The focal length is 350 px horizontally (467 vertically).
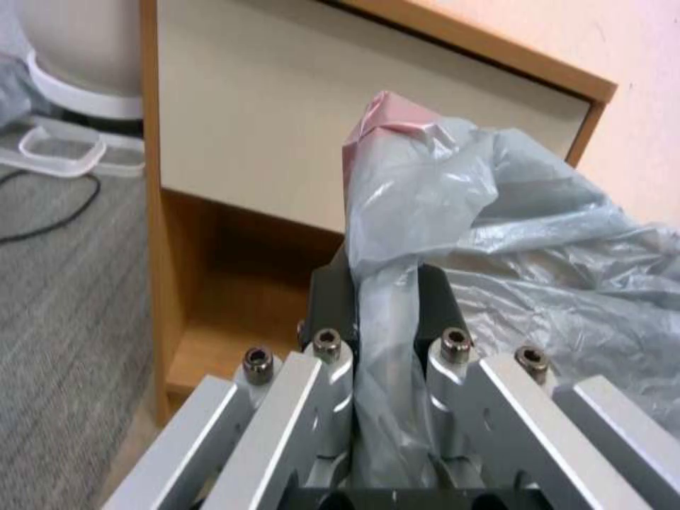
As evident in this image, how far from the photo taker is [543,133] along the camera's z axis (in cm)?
30.2

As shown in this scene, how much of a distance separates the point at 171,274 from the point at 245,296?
0.182 metres

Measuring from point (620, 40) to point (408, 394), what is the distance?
776 mm

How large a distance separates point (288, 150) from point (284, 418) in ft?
0.833

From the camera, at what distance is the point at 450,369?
9.0cm

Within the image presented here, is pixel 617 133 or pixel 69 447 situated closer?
pixel 69 447

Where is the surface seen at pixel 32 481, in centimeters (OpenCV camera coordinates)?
(-34.6, 19.2, 38.8)

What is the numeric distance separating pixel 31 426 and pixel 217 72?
417mm

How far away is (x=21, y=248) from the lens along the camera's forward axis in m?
0.600

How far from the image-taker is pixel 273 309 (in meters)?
0.562

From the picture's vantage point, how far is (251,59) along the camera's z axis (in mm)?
272

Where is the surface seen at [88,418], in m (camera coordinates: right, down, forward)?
(-0.327, 0.160, 0.448)

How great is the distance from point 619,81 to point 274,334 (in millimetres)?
718

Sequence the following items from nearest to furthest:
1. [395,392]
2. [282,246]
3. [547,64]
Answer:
[395,392] < [547,64] < [282,246]

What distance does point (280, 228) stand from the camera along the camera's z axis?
27.07 inches

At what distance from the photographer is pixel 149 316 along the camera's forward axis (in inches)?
22.75

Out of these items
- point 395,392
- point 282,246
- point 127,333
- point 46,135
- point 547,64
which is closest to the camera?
point 395,392

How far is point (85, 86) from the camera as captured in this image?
83.8 centimetres

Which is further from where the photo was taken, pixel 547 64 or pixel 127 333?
pixel 127 333

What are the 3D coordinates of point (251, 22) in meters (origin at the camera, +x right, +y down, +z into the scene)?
(-0.067, -0.132, 0.261)

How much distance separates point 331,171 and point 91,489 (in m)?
0.391

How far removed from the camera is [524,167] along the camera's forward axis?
0.441 feet

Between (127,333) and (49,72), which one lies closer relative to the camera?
(127,333)
